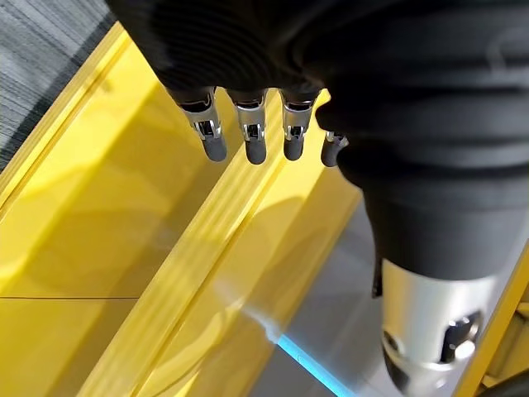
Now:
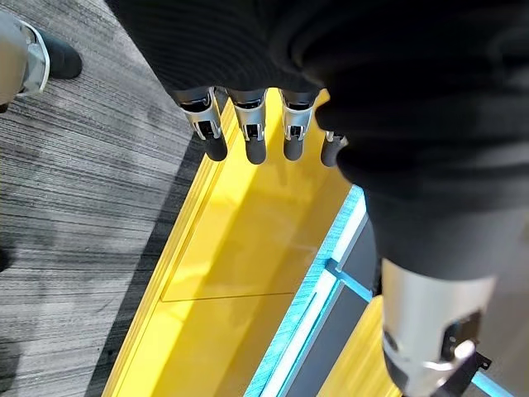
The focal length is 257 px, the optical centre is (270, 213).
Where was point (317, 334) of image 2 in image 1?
hidden
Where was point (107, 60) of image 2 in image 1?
out of view
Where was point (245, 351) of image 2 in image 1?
[78, 365]
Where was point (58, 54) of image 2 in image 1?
out of view
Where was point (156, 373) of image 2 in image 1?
out of view
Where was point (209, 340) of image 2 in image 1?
[22, 352]
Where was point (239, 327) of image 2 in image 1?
[70, 337]
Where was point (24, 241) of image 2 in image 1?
out of view
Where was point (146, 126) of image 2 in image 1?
out of view
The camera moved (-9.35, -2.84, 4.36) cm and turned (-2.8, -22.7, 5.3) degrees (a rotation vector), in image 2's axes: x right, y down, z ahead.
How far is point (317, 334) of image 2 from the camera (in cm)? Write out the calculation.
Match in image 1: hidden, so can't triangulate
Estimated depth: about 133.0 cm
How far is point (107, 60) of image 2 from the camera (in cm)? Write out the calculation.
Match in image 1: out of view, so can't triangulate
Estimated depth: about 54.0 cm
